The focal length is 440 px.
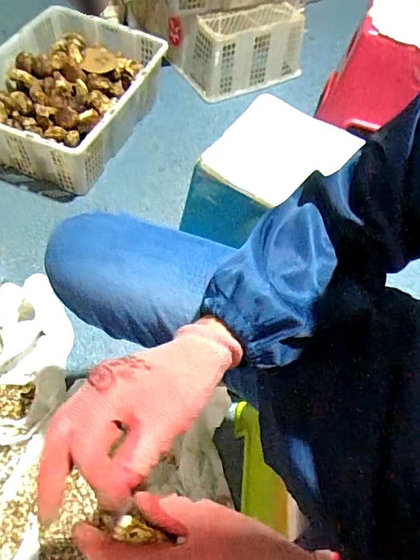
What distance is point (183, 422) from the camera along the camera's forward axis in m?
0.295

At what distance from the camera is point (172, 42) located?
1.283 m

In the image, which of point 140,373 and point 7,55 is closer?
point 140,373

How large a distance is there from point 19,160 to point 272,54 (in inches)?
30.52

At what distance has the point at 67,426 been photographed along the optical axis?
0.917 feet

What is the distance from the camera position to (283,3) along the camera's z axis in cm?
129.3

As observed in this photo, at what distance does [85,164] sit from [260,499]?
2.626 ft

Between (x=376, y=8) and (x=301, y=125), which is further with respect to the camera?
(x=376, y=8)

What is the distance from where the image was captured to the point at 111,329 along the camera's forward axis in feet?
1.548

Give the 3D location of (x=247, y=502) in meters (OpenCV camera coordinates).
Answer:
(0.048, 0.281, 0.540)

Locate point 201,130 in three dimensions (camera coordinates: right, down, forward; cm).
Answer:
(-2.4, -42.4, 127.2)

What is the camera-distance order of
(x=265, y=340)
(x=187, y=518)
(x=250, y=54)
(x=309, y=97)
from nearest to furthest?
(x=187, y=518) < (x=265, y=340) < (x=250, y=54) < (x=309, y=97)

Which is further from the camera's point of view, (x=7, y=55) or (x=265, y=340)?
(x=7, y=55)

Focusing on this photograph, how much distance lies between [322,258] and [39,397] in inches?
23.04

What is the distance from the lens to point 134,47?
1209mm

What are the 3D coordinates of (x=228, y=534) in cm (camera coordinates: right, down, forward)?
(1.1, 15.8, 26.4)

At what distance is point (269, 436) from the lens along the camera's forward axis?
1.377 feet

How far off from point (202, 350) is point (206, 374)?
0.018 metres

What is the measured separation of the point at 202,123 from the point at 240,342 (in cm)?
106.7

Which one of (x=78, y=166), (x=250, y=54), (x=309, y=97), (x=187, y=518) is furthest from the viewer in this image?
(x=309, y=97)

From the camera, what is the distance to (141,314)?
1.462 feet

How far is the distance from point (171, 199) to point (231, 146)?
33.6 cm

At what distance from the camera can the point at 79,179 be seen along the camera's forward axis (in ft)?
3.385
